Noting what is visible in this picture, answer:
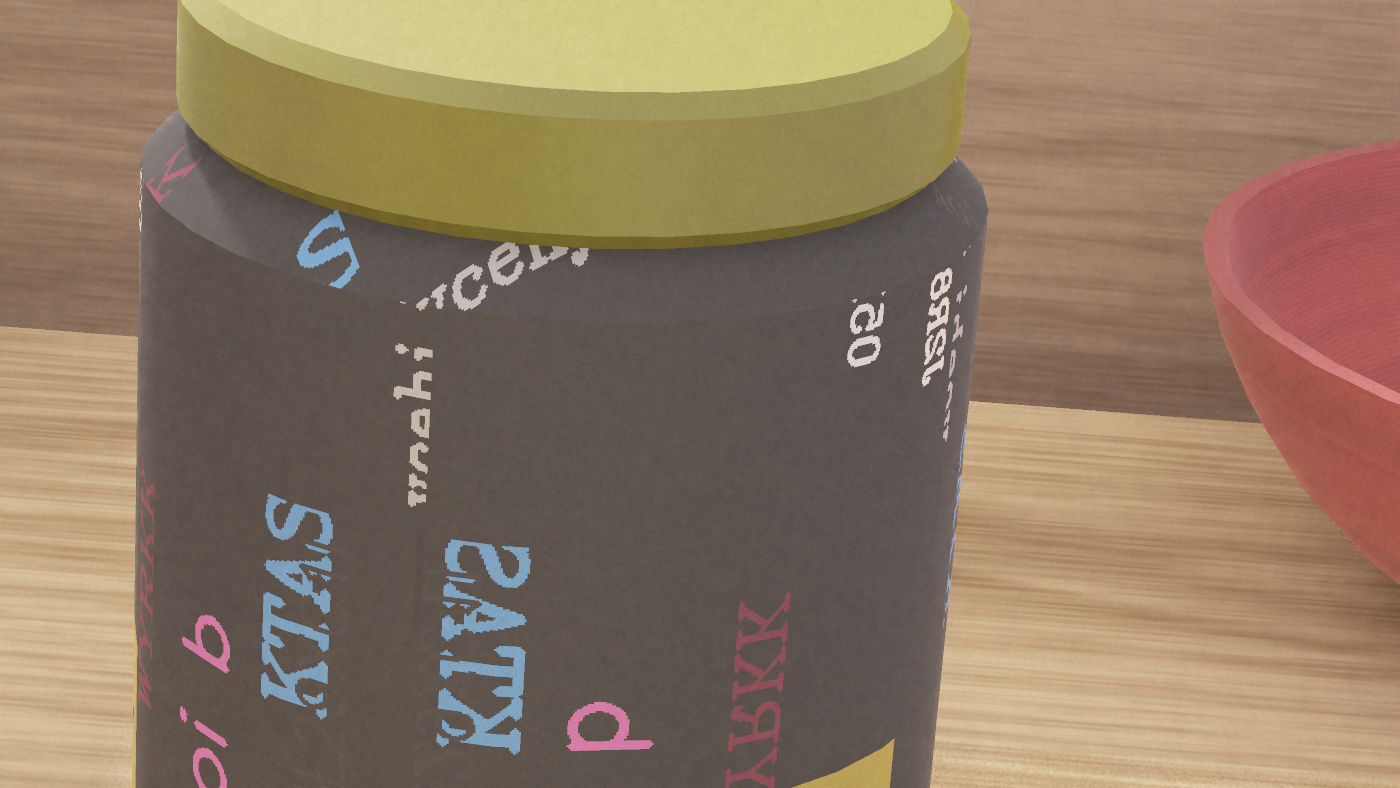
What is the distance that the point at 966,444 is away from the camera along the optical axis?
547 millimetres

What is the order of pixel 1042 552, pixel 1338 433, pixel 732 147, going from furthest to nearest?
pixel 1042 552 > pixel 1338 433 > pixel 732 147

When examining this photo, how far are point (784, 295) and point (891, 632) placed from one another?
4.2cm

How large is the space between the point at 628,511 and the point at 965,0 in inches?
9.20

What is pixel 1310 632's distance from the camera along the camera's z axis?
49.4 cm

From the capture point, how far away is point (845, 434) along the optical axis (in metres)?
0.352

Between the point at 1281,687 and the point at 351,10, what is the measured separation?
0.591ft

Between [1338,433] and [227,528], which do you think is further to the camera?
[1338,433]

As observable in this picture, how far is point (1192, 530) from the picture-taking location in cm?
52.3

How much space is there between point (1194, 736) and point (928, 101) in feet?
0.446

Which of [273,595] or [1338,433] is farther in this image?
[1338,433]

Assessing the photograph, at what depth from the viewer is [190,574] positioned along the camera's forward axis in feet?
1.195

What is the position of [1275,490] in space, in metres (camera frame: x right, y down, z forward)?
(0.083, 0.014, 0.539)

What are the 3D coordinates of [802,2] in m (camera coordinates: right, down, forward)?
(0.010, -0.038, 0.366)

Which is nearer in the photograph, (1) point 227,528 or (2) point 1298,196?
(1) point 227,528

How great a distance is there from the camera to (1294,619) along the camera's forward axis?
1.632ft

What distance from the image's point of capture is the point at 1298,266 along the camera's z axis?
0.528 meters

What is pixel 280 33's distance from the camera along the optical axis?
0.344 m

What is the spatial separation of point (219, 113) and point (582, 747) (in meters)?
0.069

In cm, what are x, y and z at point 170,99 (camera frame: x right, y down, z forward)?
(-8.1, -4.5, 57.3)

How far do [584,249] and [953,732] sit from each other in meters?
0.138

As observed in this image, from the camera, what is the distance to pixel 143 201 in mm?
365

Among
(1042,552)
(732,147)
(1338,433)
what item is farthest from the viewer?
(1042,552)
